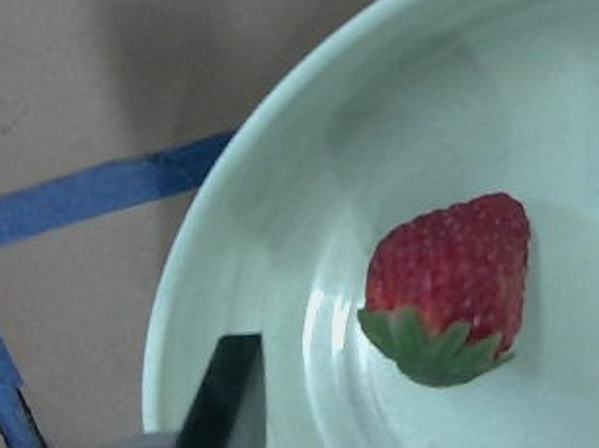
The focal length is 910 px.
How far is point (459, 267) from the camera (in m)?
0.168
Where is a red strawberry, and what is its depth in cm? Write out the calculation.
Position in the image: (445, 275)
Edge pixels: (433, 385), (450, 206)
Size in pixels = √((450 − 433)² + (385 − 206)²) = 180 px
Physical size ≈ 3.4 cm
Distance = focal length × physical size ÷ size in pixels = 910 × 3.4 ÷ 180 = 17.2 cm
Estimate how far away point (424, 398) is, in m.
0.202
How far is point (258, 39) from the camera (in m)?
0.175
